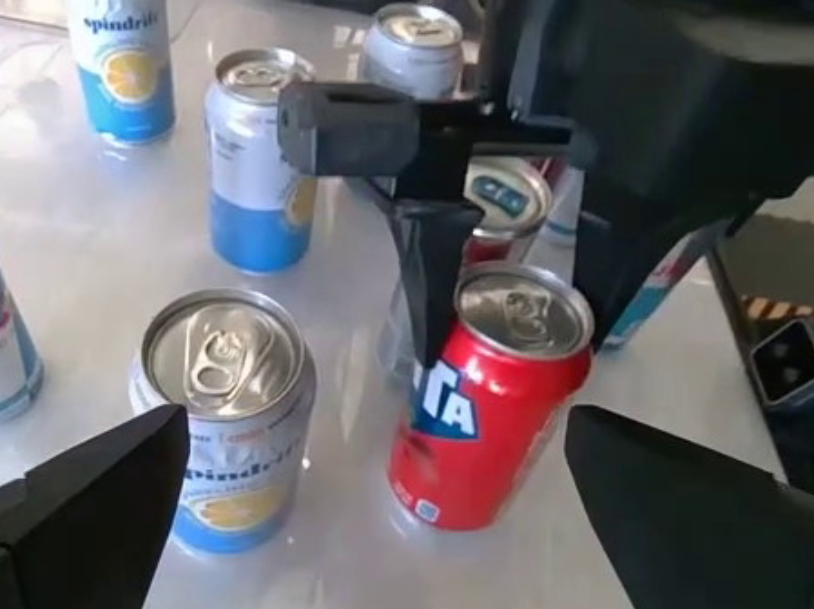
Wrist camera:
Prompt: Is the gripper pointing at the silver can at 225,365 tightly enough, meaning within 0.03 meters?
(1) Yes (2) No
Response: (2) No

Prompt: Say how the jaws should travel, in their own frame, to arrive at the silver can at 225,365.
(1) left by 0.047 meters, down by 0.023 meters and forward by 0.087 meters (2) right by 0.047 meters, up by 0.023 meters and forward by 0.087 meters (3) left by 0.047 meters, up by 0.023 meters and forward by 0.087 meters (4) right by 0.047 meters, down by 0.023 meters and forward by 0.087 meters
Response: (1) left by 0.047 meters, down by 0.023 meters and forward by 0.087 meters

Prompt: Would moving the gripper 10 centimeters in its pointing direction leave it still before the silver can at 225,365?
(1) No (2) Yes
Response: (1) No

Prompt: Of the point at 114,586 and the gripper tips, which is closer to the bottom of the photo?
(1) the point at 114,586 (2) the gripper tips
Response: (1) the point at 114,586

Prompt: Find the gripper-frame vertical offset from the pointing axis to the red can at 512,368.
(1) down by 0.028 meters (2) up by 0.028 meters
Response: (1) down by 0.028 meters

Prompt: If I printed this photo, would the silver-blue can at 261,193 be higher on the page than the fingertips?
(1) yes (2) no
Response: (1) yes

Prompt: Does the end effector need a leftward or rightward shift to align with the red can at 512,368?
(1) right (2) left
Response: (1) right

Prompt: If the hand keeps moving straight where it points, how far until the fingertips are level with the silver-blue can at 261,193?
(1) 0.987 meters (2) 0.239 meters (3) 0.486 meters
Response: (2) 0.239 meters

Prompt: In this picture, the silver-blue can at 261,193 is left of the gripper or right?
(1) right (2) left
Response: (2) left

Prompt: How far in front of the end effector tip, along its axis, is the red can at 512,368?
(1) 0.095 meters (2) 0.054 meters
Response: (1) 0.095 meters

